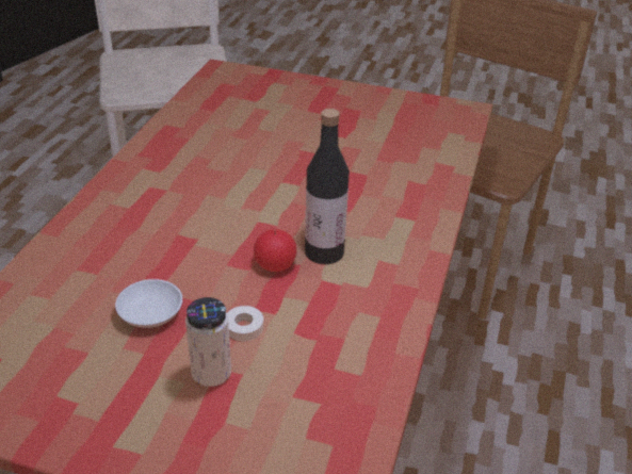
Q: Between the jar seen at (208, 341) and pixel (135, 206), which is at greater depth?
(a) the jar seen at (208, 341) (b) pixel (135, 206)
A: b
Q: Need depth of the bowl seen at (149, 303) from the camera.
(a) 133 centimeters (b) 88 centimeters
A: a
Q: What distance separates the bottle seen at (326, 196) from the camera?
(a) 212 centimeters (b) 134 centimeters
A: b
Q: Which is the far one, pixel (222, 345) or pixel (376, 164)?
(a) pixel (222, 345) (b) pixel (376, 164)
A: b
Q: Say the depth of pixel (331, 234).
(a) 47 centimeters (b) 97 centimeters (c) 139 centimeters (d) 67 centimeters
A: c
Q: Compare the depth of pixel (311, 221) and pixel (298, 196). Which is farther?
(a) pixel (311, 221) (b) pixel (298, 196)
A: b
